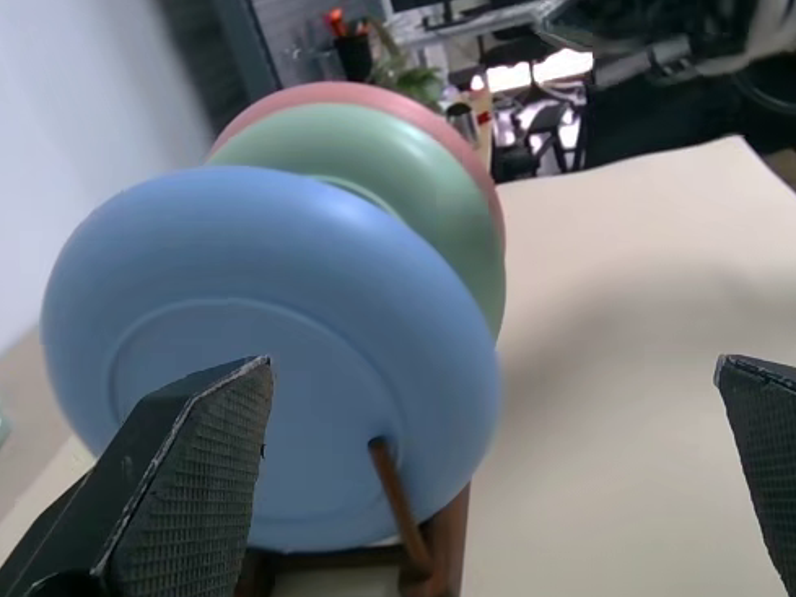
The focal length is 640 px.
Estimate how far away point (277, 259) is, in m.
0.197
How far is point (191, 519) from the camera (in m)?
0.072
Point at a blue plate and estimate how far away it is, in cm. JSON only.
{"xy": [210, 265], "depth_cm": 19.9}
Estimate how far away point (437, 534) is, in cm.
28.2
